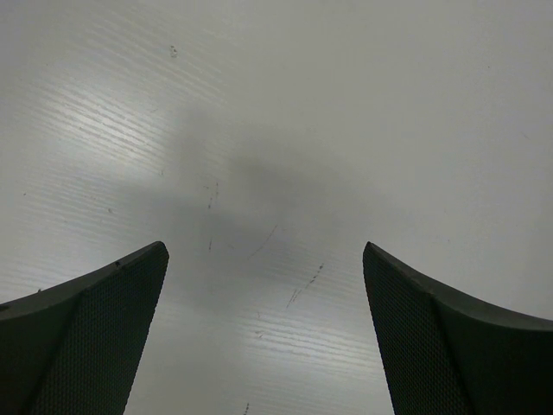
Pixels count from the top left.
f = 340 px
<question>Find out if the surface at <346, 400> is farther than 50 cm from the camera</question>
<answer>no</answer>
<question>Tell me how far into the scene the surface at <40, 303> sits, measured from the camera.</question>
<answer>8.0 cm from the camera.</answer>
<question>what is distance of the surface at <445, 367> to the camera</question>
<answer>7.4 cm, roughly.</answer>
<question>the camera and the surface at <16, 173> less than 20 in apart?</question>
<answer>yes</answer>
